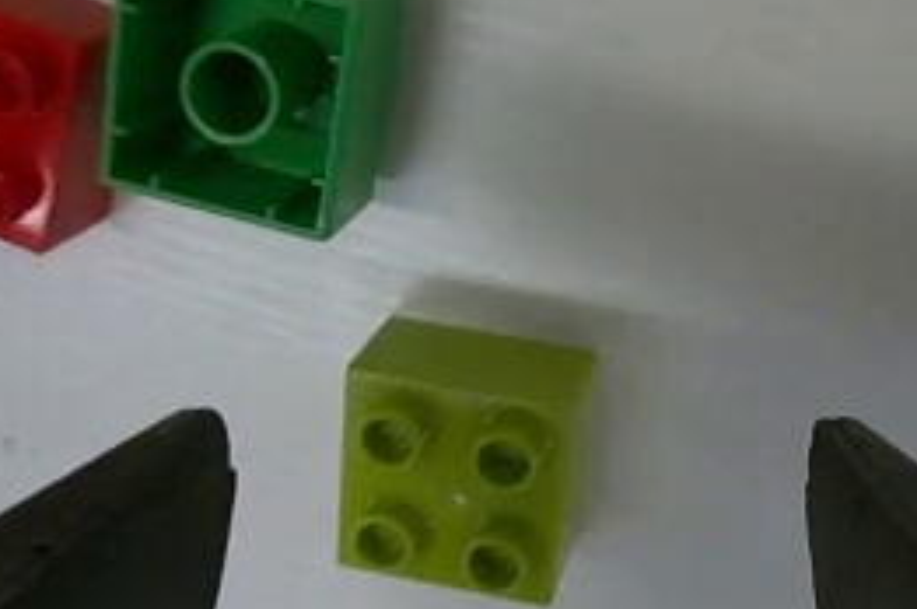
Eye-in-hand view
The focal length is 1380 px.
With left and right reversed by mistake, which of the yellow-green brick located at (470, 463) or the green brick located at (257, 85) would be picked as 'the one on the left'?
The yellow-green brick.
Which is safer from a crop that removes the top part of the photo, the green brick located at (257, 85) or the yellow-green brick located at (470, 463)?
The yellow-green brick.
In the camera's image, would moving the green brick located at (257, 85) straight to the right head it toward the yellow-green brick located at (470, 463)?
Yes.
